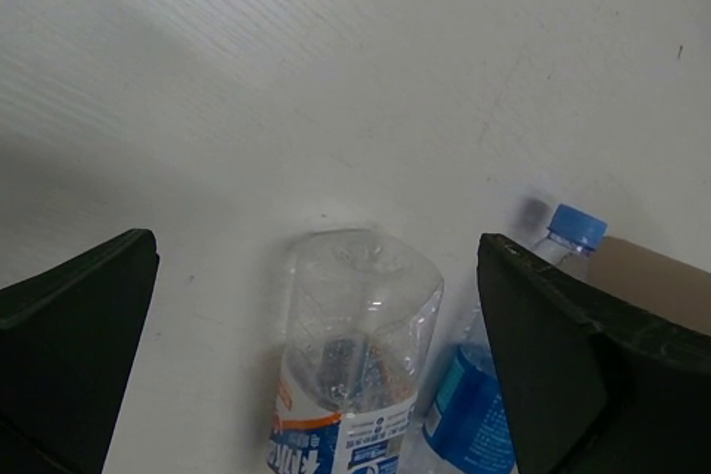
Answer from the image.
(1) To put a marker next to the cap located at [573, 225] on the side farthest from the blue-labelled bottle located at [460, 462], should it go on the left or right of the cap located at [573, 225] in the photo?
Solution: right
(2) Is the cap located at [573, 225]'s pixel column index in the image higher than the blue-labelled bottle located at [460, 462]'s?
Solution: yes
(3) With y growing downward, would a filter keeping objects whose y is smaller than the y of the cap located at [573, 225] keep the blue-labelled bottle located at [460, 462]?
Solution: no
